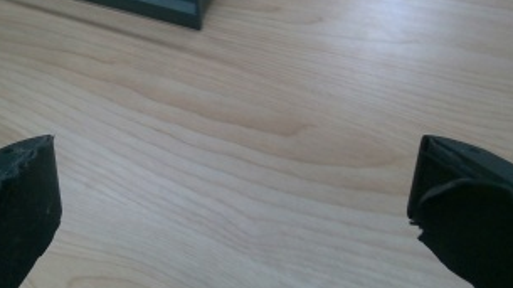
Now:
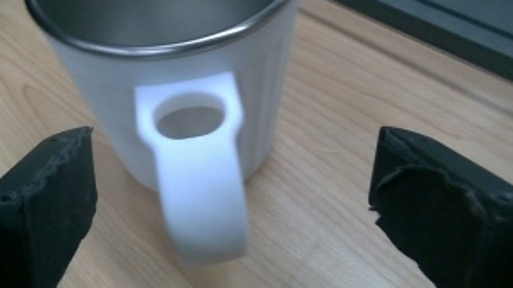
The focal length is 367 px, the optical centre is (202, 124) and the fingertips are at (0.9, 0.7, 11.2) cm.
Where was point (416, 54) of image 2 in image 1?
[95, 15]
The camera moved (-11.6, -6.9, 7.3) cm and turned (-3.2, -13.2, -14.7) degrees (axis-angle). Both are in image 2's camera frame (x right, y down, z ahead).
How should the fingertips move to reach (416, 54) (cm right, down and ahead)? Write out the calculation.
Same point in image 1: (95, 15)
Lens distortion: small
Without the rotation = (95, 15) rotated by (3.2, 13.2, 14.7) degrees = (213, -17)
Disparity in x = 213 - 416 = -203 px
Pixels from centre = 213 - 202 = 11 px
Depth = (focal length * move right - pixels from centre * move ahead) / disparity = (367 * (-11.6) - 11 * 7.3) / (-203) = (-4257.2 - 80.3) / (-203) = -4337.5 / (-203) = 21.4 cm
Right of the camera = (x - centre x) * depth / focal length = (416 - 202) * 21.4 / 367 = 12.5 cm
Down from the camera = (y - centre y) * depth / focal length = (54 - 124) * 21.4 / 367 = -4.1 cm
Offset = (right, down, depth) - fingertips = (12.5, -4.1, 21.4) - (0.9, 0.7, 11.2) = (11.6, -4.8, 10.2) cm
Is that point where the fingertips would close? no
